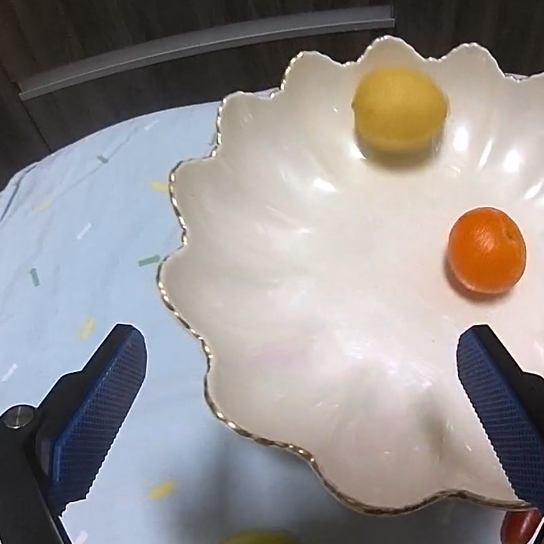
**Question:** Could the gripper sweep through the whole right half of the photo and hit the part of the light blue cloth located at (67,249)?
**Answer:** No.

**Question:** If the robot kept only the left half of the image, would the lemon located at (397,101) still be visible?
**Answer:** No.

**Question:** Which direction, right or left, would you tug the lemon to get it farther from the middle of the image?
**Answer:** Right.

